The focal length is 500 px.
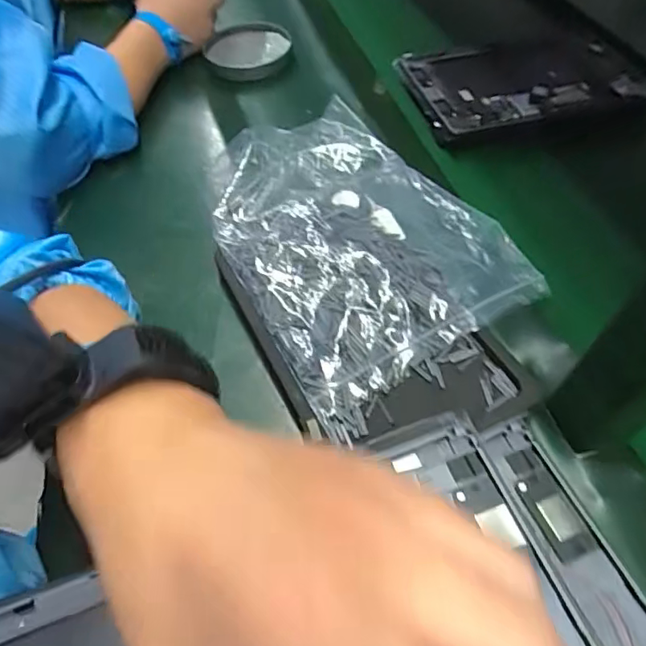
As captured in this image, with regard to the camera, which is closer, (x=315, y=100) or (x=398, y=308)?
(x=398, y=308)

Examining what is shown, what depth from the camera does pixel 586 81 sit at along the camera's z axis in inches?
22.74

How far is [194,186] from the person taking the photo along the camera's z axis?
50.7cm

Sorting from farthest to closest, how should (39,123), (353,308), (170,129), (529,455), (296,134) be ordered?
(170,129)
(296,134)
(39,123)
(353,308)
(529,455)

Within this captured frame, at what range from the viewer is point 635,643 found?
193 millimetres

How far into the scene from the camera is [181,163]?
52.3cm

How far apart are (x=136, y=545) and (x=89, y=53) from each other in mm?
559

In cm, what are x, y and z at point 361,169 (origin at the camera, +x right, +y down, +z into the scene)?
(4.0, -15.7, 50.8)

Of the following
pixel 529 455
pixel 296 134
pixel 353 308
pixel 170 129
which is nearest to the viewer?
pixel 529 455

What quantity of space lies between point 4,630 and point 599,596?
237mm

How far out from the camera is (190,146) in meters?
0.54

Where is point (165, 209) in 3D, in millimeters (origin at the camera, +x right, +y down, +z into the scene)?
(-163, -117, 512)

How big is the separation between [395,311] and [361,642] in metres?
0.28

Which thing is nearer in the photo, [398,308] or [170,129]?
[398,308]

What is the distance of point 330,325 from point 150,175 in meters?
0.29

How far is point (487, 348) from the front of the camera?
0.37m

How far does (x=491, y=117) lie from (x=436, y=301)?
0.28 metres

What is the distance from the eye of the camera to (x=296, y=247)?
16.03 inches

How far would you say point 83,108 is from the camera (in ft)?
1.62

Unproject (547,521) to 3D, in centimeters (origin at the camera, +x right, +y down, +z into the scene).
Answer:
(9.9, 8.7, 21.8)

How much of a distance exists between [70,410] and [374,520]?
10.5 cm

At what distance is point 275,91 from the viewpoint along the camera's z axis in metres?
0.61

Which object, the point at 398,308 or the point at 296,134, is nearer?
the point at 398,308
